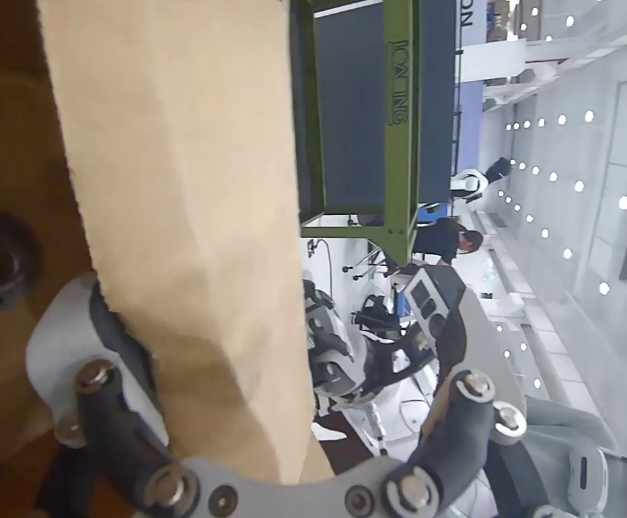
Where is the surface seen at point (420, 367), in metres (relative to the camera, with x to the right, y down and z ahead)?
(0.091, 0.092, 0.272)

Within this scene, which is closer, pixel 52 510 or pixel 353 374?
pixel 52 510

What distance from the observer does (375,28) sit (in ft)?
3.649

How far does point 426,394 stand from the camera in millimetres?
336

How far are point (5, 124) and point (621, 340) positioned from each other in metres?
6.267

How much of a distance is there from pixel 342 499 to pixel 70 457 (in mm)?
66

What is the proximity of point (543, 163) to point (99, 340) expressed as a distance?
8240 millimetres

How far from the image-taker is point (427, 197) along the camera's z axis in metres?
1.181

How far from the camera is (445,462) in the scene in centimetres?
6.6

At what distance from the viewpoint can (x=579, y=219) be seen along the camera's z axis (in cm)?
550.9

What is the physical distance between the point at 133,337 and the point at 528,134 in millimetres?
8750

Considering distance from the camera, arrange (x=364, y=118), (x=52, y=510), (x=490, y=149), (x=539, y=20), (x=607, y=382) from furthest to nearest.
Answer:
(x=490, y=149) → (x=539, y=20) → (x=607, y=382) → (x=364, y=118) → (x=52, y=510)

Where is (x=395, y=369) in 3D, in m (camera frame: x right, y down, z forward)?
(0.077, 0.104, 0.301)

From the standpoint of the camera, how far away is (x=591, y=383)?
4.654m

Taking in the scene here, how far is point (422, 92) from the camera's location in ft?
3.629

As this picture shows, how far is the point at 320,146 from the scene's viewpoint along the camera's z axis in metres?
1.110

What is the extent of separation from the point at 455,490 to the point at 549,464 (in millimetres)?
1002

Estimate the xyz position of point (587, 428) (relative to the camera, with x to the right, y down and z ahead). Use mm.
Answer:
(716, 439, 804)

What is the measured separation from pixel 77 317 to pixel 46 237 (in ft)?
0.541

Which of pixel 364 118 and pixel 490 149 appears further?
pixel 490 149

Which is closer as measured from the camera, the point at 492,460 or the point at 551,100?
the point at 492,460

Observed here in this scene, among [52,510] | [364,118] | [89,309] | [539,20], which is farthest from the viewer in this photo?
[539,20]

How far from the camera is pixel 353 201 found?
1.136 m
